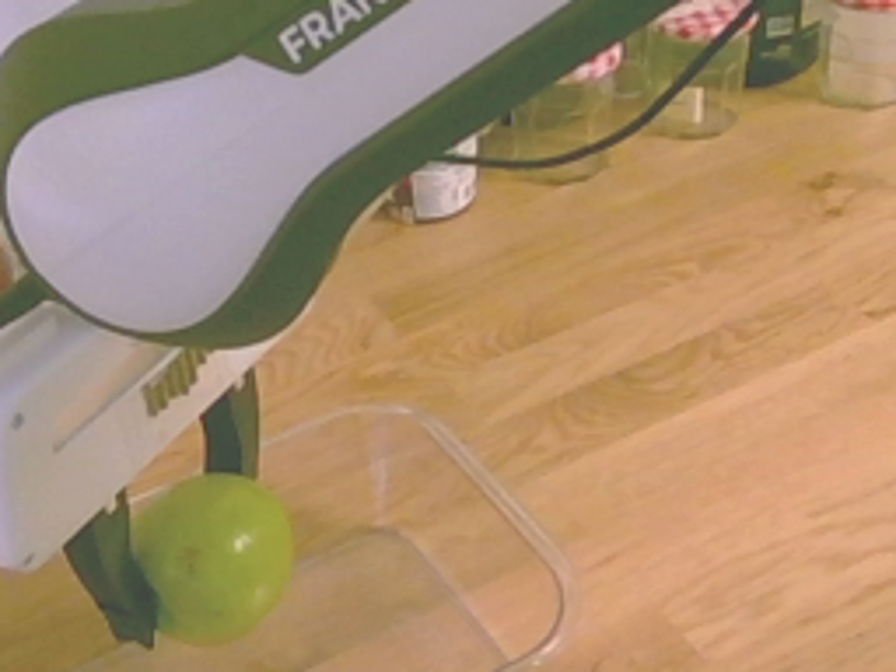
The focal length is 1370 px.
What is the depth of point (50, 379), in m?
0.464
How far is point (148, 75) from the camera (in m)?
0.317
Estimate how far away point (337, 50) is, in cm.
30.4
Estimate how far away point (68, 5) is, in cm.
41.4
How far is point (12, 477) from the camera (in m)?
0.459
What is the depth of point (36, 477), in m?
0.470
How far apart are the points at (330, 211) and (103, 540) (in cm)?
25.4
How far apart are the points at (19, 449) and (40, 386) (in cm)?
2.2
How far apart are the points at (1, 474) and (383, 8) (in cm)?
24.0
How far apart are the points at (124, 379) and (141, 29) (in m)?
0.213
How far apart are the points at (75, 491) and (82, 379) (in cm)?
4.3
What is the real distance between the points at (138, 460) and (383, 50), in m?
0.268
